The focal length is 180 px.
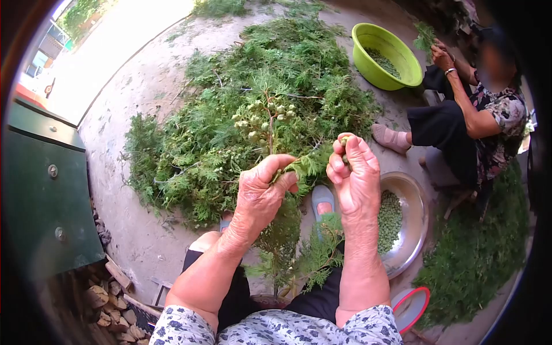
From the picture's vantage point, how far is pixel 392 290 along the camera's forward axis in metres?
0.66

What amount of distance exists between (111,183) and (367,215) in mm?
1223

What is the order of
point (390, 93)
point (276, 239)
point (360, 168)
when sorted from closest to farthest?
1. point (360, 168)
2. point (276, 239)
3. point (390, 93)

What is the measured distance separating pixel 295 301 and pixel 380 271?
0.30m

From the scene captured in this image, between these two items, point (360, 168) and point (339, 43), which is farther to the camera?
point (339, 43)

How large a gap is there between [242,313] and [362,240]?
15.40 inches

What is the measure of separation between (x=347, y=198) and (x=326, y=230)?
0.15m

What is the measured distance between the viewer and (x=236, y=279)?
37.8cm

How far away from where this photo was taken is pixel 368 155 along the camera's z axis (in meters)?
0.23

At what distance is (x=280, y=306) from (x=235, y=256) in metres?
0.32

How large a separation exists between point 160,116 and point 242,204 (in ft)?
2.80

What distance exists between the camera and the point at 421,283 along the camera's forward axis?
637mm

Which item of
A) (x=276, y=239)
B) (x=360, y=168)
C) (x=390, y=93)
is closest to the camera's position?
(x=360, y=168)

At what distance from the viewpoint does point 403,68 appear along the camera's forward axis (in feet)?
2.37

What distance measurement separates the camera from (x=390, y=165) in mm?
732

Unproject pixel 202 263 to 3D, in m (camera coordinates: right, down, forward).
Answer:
(-0.105, 0.138, 0.226)

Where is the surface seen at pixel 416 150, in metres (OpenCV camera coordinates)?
(0.827, -0.119, 0.757)

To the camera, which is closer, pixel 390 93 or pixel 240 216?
pixel 240 216

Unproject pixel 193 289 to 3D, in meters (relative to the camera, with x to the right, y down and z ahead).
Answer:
(-0.120, 0.179, 0.206)

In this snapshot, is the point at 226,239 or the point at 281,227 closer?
the point at 226,239

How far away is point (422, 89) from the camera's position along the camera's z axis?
2.306 ft

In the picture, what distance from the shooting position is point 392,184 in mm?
682

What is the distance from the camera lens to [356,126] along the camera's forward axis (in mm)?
711
